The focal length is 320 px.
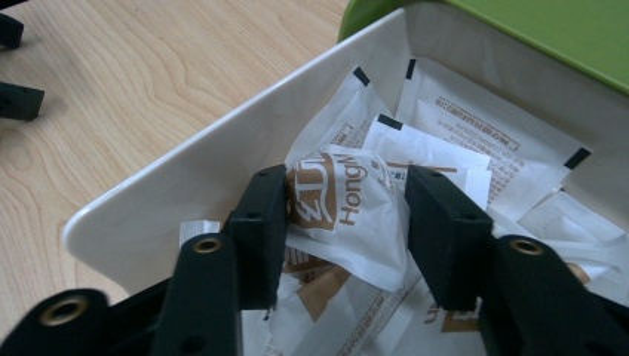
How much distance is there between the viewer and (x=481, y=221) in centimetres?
6.8

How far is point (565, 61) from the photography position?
0.079 m

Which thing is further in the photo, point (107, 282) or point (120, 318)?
point (107, 282)

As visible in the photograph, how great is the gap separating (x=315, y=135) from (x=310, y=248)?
0.143ft

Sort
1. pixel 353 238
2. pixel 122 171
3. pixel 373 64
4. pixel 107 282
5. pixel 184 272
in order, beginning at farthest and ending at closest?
pixel 122 171 > pixel 107 282 > pixel 373 64 > pixel 353 238 > pixel 184 272

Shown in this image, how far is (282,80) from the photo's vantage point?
0.295ft

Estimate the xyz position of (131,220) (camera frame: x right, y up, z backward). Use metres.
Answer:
(-0.047, -0.011, -0.082)

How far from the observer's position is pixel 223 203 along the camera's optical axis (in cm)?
10.4

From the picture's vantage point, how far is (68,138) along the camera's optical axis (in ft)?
0.722

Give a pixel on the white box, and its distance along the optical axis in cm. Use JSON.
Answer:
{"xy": [186, 184], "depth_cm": 8.8}

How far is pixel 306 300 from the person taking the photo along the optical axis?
0.296ft

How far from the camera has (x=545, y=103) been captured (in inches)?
3.97

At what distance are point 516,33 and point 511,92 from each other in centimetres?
3.0

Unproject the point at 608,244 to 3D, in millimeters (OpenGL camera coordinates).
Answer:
(100, -22, -108)

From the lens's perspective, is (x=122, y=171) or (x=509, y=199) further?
(x=122, y=171)

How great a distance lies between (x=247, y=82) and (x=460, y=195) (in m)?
0.210

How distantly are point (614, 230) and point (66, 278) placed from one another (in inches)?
9.68

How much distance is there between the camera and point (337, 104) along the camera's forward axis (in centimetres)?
11.0
